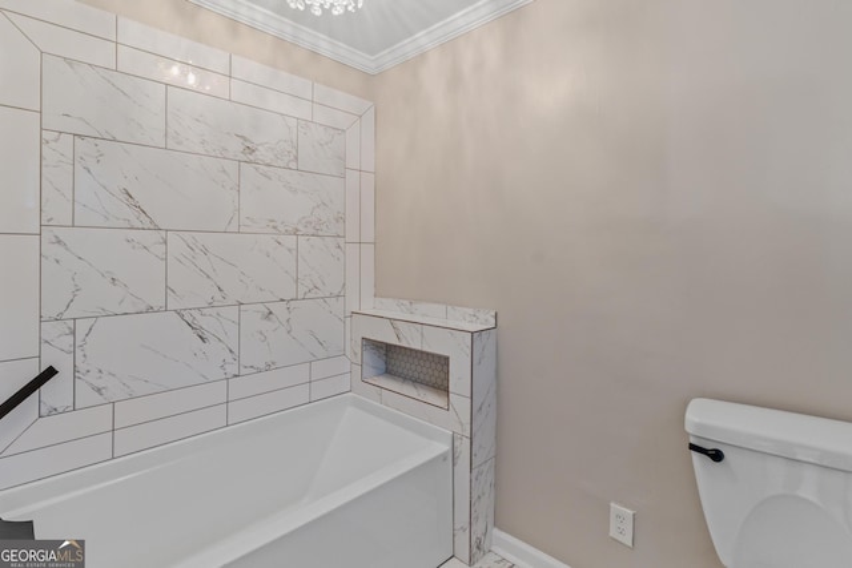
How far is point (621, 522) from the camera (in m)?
1.481
